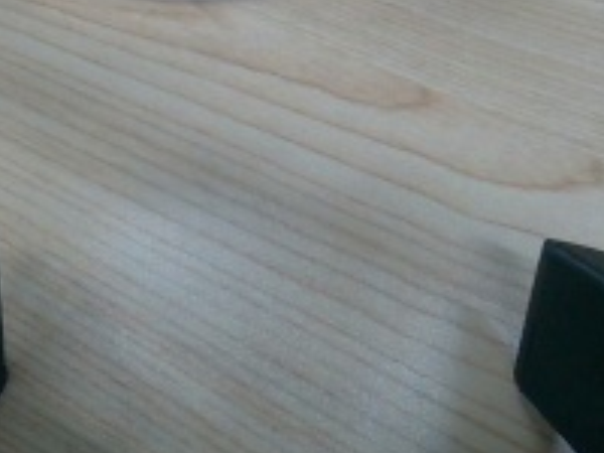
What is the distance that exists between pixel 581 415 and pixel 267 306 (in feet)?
0.153

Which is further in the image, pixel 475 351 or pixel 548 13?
pixel 548 13

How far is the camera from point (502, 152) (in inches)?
5.10

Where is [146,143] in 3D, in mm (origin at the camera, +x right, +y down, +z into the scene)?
(-29, -16, 120)

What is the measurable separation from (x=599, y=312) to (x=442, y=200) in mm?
45

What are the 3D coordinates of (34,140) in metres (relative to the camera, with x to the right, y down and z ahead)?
(-0.050, -0.016, 0.117)

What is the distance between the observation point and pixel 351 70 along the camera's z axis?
5.32 inches

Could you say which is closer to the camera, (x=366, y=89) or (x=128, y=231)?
(x=128, y=231)

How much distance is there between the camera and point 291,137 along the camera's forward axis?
0.410 feet

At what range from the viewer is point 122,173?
0.116 meters

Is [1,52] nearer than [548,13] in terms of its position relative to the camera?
Yes

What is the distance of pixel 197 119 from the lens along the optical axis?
0.409ft

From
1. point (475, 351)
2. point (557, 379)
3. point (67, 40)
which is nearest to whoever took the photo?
point (557, 379)

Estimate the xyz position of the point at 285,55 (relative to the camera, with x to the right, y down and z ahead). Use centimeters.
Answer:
(-0.4, -3.5, 13.5)

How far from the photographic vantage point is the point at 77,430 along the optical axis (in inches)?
3.67

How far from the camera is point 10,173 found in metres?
0.113

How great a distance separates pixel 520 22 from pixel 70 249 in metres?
0.104

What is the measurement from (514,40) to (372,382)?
0.266ft

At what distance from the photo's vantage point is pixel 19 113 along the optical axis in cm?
12.0

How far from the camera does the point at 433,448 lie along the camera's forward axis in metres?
0.100

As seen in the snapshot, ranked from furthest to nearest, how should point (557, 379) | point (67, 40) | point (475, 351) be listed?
point (67, 40), point (475, 351), point (557, 379)

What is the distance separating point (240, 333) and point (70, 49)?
6.9 cm

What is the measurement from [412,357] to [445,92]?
56 mm
